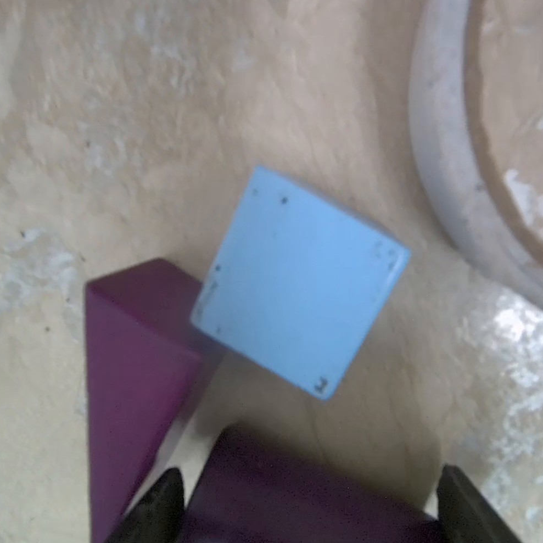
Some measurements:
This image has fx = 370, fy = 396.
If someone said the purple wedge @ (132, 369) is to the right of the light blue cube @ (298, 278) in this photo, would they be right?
No

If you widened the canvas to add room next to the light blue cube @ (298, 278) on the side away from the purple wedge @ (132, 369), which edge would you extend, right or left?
Right

